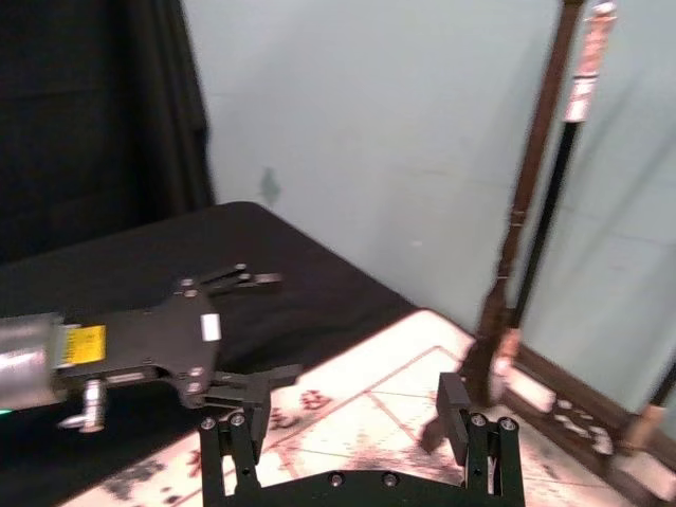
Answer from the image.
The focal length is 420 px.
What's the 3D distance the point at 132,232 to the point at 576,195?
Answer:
64.7cm
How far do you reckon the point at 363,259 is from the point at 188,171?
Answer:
48.4cm
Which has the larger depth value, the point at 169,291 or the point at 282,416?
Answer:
The point at 169,291
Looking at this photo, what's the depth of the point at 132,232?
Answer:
69.5cm
